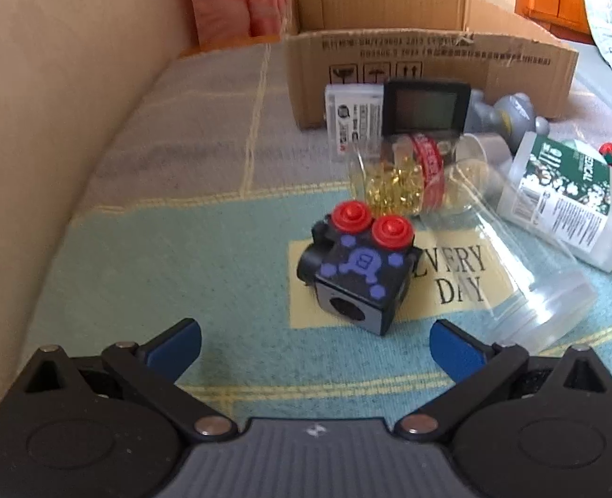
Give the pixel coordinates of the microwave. no microwave in this image
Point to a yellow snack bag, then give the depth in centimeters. can't see any yellow snack bag
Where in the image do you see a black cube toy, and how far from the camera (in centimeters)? (x=358, y=271), 14.5 cm
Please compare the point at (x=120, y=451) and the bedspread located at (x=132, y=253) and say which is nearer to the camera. the point at (x=120, y=451)
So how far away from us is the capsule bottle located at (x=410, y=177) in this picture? 16.6 cm
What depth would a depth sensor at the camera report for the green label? 14.5 cm
